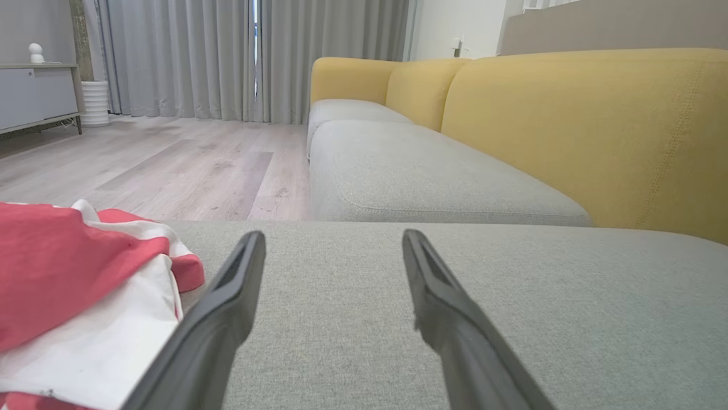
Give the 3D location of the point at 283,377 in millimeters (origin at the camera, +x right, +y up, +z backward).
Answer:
(-52, -113, -218)

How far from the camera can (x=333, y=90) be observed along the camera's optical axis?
110.50 inches

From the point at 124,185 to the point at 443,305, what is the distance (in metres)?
1.861

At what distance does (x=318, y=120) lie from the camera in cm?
183.6

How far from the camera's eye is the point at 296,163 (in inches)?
85.47

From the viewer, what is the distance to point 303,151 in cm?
252.3

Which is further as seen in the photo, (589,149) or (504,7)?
(504,7)

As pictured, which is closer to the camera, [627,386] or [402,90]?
[627,386]

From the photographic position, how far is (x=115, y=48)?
3134mm

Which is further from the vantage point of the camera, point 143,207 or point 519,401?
point 143,207

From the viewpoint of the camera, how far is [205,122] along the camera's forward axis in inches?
129.98

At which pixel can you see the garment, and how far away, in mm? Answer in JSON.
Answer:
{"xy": [35, 311], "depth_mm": 157}

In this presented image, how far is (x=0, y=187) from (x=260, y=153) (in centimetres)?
136.0

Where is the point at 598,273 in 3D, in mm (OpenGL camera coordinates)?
(255, -75, -392)

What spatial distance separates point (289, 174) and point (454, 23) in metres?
1.552

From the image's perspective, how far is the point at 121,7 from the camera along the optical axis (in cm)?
303.1

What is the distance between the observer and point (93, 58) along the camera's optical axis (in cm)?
298.9

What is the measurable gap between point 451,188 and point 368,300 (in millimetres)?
489
